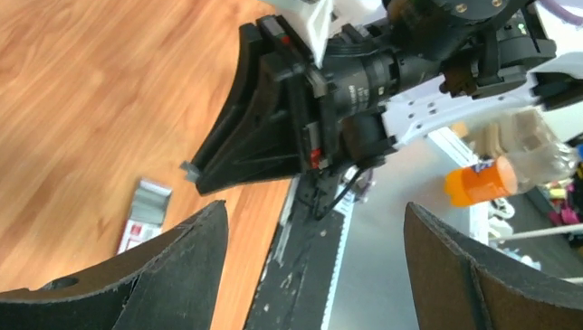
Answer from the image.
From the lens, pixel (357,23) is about 63 centimetres away.
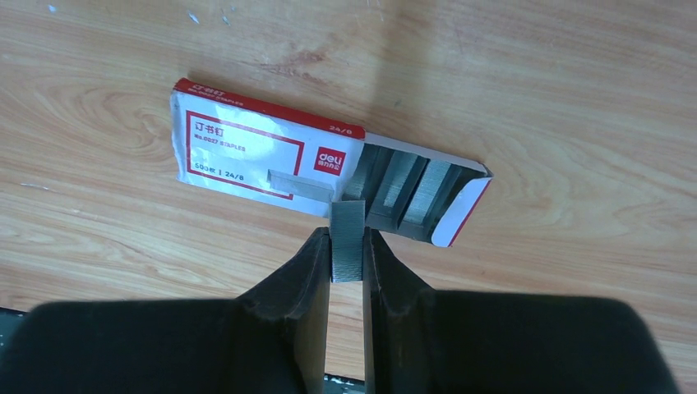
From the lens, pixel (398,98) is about 12 centimetres away.
